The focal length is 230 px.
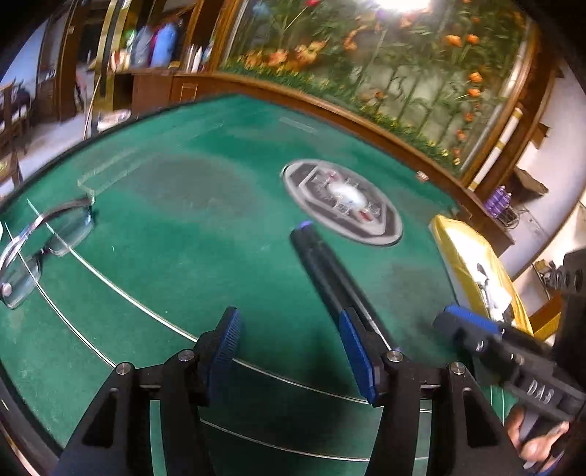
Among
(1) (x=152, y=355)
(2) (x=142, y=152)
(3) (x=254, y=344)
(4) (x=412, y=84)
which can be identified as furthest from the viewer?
(4) (x=412, y=84)

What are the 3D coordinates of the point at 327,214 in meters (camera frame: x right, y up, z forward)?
(0.046, 0.046, 0.264)

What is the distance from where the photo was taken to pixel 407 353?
0.167 meters

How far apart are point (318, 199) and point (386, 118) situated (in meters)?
1.211

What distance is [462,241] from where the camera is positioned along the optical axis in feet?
1.107

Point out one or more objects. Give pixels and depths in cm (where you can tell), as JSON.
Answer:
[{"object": "wooden rail", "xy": [366, 125], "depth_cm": 106.9}, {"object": "green felt table", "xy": [190, 234], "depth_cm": 17.9}, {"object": "round grey disc", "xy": [344, 201], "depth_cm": 29.8}, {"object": "yellow-edged packet", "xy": [473, 267]}]

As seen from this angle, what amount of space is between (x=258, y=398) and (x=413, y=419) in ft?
0.321

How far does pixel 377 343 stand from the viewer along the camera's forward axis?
0.086m

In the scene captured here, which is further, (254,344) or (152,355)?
(254,344)

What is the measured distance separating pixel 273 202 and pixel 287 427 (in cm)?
21.4

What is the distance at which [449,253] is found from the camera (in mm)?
278

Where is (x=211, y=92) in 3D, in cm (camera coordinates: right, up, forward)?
(-50.3, 102.7, 111.1)

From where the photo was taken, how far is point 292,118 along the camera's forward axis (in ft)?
1.760

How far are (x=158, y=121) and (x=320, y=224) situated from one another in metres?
0.359

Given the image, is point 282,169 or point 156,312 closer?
point 156,312

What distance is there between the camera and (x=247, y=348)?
0.135 metres

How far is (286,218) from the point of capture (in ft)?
0.768

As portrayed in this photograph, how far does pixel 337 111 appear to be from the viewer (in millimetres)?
1065
